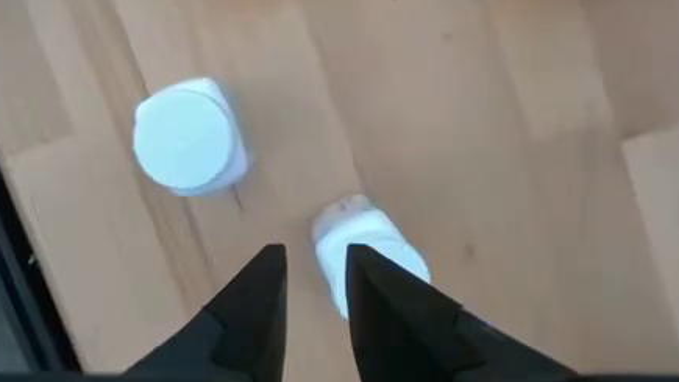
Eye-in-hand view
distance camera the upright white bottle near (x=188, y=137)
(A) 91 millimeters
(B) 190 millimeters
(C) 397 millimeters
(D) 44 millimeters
B
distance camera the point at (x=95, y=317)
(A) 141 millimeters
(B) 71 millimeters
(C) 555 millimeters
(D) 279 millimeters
D
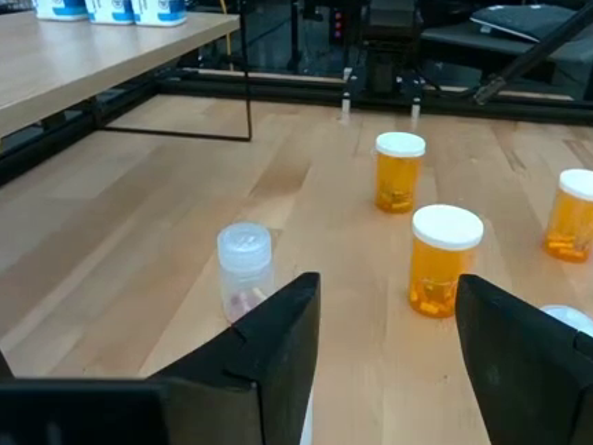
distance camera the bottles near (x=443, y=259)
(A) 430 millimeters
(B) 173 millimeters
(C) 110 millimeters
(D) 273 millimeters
D
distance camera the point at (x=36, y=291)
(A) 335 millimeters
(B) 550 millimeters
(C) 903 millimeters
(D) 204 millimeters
A
